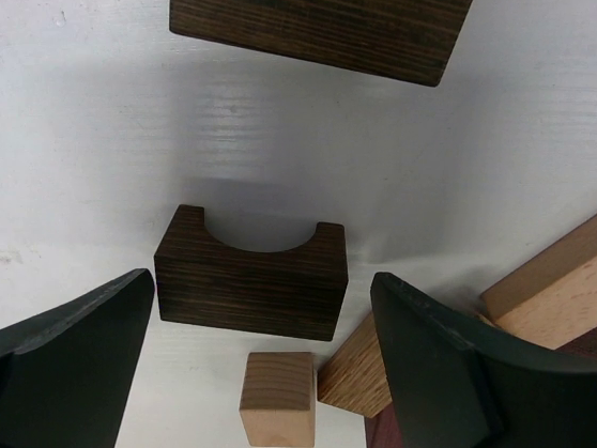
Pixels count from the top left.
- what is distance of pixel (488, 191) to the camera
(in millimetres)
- That's 141 millimetres.
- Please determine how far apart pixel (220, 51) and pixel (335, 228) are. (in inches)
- Best guess: 2.7 inches.
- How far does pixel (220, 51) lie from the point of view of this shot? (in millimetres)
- The camera is 118 millimetres from pixel (220, 51).
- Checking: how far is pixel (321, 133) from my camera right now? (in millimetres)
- 131 millimetres.
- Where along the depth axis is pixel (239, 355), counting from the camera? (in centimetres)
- Pixel (239, 355) sits about 19.6 centimetres away.
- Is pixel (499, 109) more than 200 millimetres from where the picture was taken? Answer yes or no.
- no
